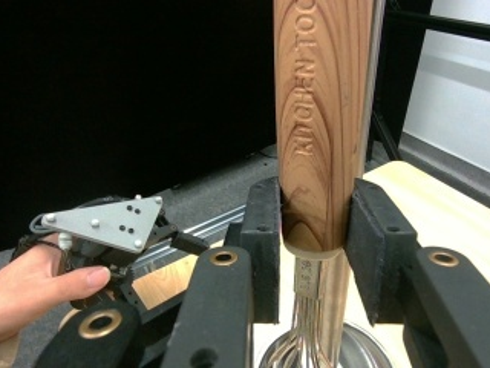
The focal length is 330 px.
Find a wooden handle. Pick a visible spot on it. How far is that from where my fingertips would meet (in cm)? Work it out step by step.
Where the fingertips would meet: pixel (310, 203), depth: about 11.2 cm
Wooden handle: pixel (322, 26), depth: about 7.8 cm
Ahead = object depth - fingertip depth = 7.8 - 11.2 = -3.4 cm
Right of the fingertips: about 0.0 cm
Down from the fingertips: about -4.3 cm
Distance = sqrt(ahead^2 + right^2 + down^2) = sqrt((-3.4)^2 + 0.0^2 + (-4.3)^2) = 5.5 cm
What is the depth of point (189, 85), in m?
1.271
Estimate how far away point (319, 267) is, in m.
0.108
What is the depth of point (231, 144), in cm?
154.4
